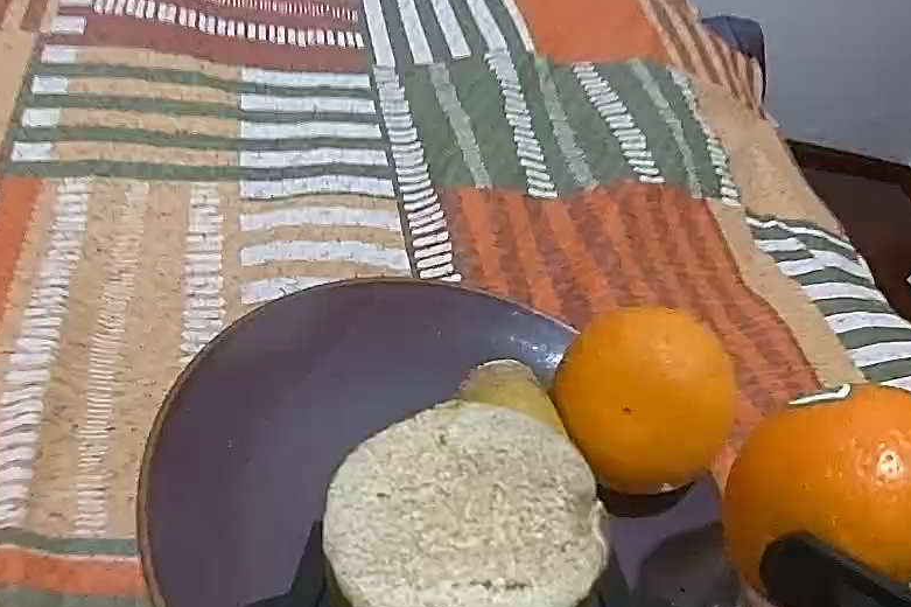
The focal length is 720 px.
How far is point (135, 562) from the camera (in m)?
0.188
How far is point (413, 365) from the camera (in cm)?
25.3
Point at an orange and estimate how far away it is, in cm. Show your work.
Position in the image: (645, 382)
Endpoints: (597, 315), (699, 474)
Size in the image = √((699 − 597)² + (474 − 315)²) = 189 px
Actual size ≈ 6.3 cm
Distance from the camera = focal length × actual size ÷ size in the image = 720 × 6.3 ÷ 189 = 24.0 cm
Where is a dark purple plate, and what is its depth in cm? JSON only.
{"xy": [315, 371], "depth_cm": 23.8}
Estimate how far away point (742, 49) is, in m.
1.250
